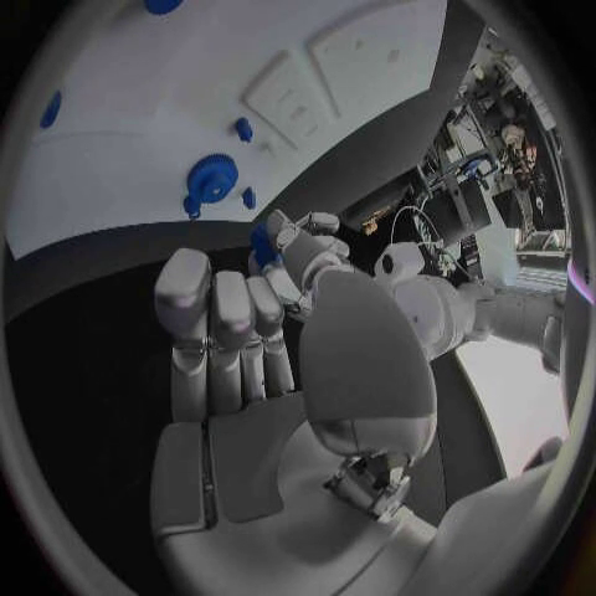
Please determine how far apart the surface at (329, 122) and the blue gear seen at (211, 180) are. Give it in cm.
Estimated: 15.4 cm.
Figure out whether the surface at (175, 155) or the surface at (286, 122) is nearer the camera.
The surface at (175, 155) is nearer the lens.
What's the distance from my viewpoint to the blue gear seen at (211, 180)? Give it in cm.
Looks like 14.9 cm.
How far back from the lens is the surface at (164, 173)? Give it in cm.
Around 11.8 cm.
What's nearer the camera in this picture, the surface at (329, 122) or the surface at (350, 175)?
It looks like the surface at (329, 122) is nearer.
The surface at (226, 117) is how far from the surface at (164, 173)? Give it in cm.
The distance is about 7.5 cm.
